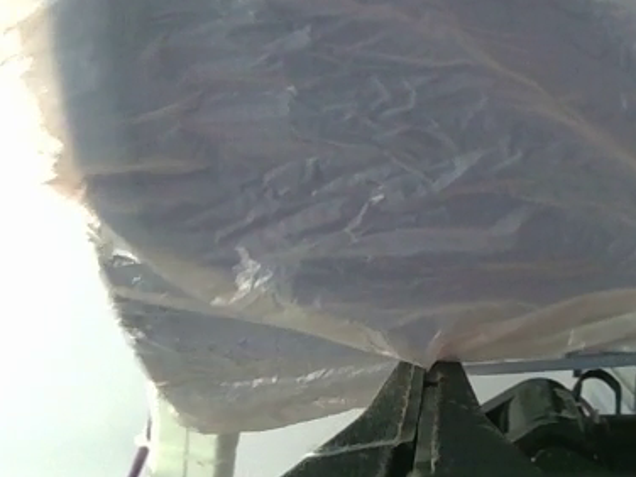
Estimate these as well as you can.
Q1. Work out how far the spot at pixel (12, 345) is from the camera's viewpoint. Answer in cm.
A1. 79.3 cm or so.

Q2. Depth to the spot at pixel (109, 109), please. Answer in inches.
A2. Looks like 5.1 in.

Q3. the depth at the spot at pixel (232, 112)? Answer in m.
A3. Roughly 0.130 m from the viewpoint.

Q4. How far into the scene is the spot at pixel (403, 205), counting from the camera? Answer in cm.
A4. Around 12.9 cm.

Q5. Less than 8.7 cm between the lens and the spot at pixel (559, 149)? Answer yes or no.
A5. No

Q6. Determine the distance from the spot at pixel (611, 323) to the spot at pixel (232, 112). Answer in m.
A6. 0.079 m or so.

